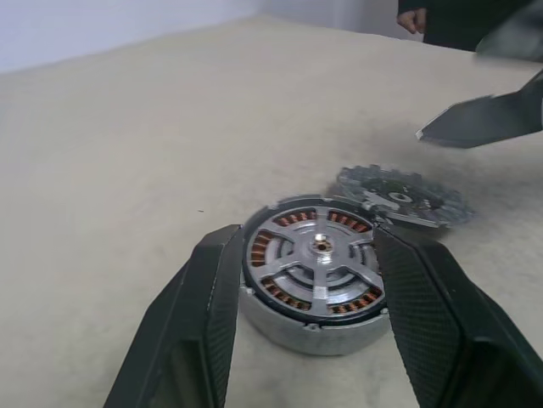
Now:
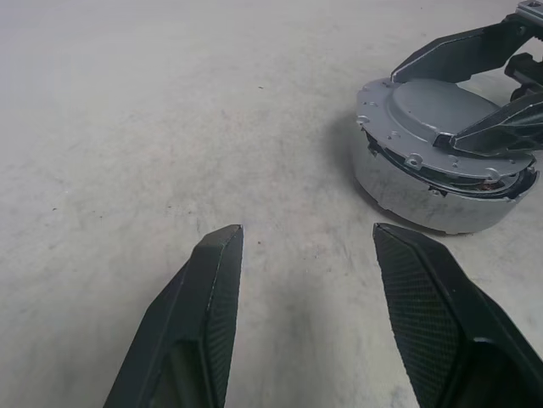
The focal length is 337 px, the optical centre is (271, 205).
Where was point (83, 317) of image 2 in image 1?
out of view
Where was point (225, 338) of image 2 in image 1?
on the gripper
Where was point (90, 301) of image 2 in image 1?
out of view
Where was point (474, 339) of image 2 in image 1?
on the gripper
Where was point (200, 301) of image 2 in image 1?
on the gripper
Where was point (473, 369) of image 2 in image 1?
on the gripper
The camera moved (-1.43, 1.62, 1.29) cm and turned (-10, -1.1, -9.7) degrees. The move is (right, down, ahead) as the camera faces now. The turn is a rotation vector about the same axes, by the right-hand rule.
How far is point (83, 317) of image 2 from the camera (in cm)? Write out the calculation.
Match in image 1: out of view, so can't triangulate
Depth by eye ≈ 12.4 cm
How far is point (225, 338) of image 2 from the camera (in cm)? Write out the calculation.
Match in image 1: it moves with the camera, so can't triangulate
Depth by eye ≈ 7.6 cm
